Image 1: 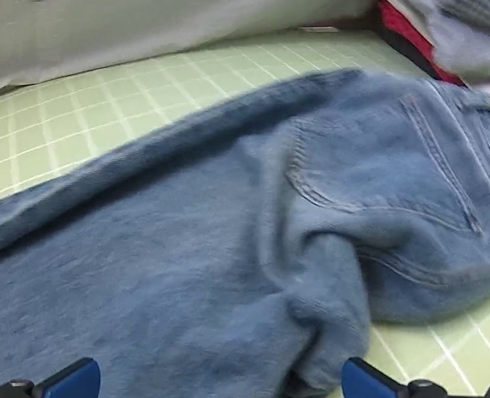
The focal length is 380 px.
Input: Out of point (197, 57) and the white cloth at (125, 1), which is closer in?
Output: the white cloth at (125, 1)
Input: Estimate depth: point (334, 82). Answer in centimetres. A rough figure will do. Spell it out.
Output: thirty-three centimetres
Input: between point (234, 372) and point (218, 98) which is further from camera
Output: point (218, 98)
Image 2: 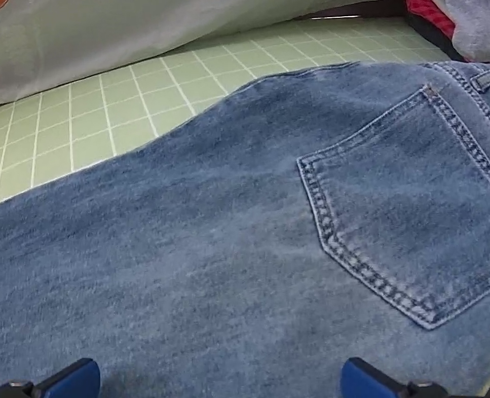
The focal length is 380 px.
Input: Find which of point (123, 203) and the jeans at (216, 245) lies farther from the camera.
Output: point (123, 203)
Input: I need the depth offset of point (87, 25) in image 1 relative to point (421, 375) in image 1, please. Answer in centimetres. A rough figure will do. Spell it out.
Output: nineteen centimetres
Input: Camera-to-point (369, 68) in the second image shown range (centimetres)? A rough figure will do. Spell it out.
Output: twenty-five centimetres
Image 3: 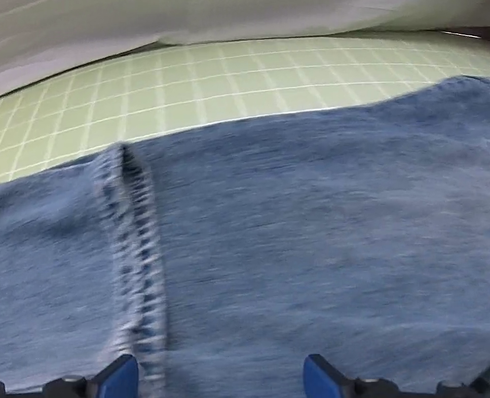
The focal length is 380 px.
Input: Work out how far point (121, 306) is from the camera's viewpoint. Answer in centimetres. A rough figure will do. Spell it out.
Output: nineteen centimetres
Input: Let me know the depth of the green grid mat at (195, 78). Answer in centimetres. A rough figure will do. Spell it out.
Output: forty centimetres
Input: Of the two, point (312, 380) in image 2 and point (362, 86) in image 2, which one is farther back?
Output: point (362, 86) in image 2
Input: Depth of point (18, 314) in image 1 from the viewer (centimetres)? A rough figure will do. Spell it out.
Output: nineteen centimetres
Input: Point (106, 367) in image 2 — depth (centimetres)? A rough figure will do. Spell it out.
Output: fifteen centimetres
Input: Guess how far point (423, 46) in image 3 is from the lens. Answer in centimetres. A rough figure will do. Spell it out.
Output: forty-seven centimetres
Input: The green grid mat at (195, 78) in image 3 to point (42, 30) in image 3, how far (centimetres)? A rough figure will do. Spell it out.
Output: twenty-two centimetres
